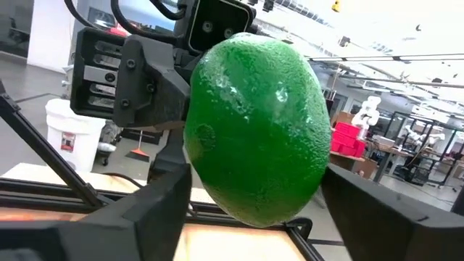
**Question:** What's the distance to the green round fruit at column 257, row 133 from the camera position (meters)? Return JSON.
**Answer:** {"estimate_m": 0.081}

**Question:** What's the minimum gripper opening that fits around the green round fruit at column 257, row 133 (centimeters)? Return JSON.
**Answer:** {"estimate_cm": 5.7}

